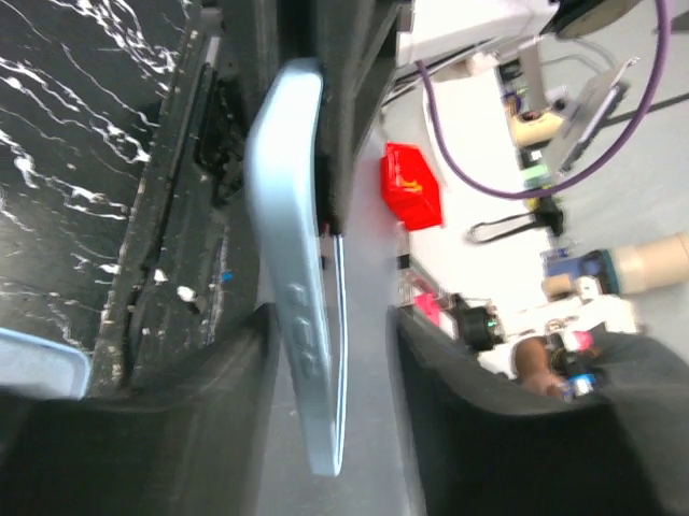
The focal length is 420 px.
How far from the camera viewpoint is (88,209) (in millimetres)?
300

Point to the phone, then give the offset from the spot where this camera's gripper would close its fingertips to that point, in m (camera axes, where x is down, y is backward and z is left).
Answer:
(293, 269), offset (-0.016, 0.056, 0.008)

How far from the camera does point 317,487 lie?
45.2 centimetres

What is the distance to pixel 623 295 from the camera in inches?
79.66

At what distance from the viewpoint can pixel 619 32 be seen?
2581mm

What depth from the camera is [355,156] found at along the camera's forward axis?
135 mm

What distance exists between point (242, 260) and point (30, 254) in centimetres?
19.6

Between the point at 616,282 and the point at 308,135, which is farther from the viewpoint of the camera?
the point at 616,282

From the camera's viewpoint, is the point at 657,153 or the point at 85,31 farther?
the point at 657,153

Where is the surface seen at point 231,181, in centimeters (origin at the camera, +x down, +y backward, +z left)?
(-8.4, -43.9, 10.9)

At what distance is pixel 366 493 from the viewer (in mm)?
536

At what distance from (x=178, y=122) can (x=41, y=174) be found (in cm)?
15.1

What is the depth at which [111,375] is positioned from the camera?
0.958ft

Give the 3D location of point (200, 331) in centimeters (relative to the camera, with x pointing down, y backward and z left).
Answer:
(6.1, -36.7, 11.8)

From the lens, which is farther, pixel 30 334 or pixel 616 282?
pixel 616 282

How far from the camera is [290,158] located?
0.08 metres

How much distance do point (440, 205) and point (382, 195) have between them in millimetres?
158

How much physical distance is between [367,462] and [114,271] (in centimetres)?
41.4
